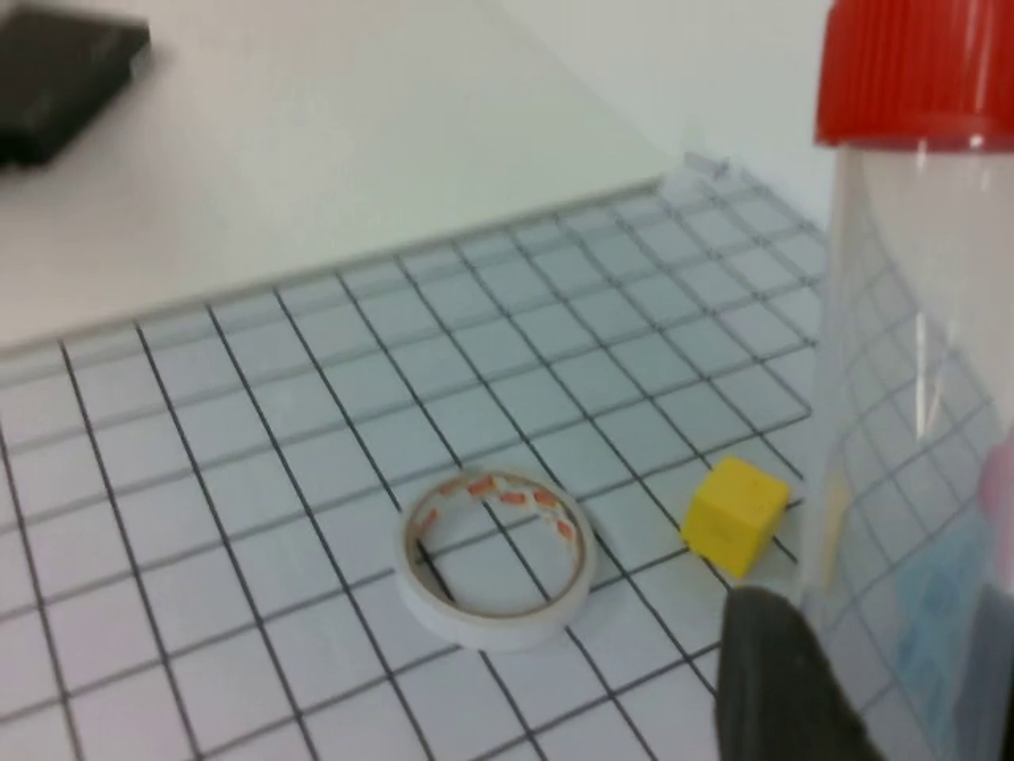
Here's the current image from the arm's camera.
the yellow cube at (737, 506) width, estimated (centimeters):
3.9
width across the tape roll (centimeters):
8.9
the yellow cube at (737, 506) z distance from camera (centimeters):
43.5
